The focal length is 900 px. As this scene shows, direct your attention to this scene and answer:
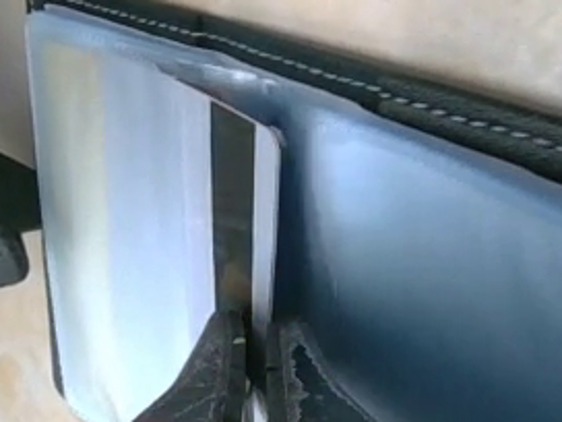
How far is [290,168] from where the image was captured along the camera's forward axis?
0.441 feet

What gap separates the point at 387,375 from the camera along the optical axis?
5.05 inches

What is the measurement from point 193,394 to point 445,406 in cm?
3.7

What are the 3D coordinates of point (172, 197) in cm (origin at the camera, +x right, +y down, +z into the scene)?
(-1.9, -0.2, 15.8)

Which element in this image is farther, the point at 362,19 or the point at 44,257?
the point at 44,257

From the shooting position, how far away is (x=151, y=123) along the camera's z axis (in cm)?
15.7

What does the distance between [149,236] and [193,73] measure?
0.119 ft

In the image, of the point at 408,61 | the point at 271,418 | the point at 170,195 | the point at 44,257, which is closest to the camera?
the point at 271,418

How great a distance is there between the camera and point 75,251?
0.633ft

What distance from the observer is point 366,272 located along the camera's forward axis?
12.7 centimetres

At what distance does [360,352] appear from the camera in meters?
0.132

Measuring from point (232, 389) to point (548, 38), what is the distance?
5.6cm

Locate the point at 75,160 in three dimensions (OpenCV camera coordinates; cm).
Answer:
(-4.2, -1.0, 18.2)

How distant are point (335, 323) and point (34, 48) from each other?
91 mm

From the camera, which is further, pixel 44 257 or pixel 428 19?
pixel 44 257

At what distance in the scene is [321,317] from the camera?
0.137m

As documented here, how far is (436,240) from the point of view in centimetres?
11.5

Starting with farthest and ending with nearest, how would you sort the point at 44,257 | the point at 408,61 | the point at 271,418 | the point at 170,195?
the point at 44,257
the point at 170,195
the point at 408,61
the point at 271,418

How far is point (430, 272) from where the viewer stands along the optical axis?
0.117 m

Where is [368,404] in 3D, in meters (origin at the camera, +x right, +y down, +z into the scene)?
(0.013, 0.029, 0.133)

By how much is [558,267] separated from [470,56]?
0.029 metres
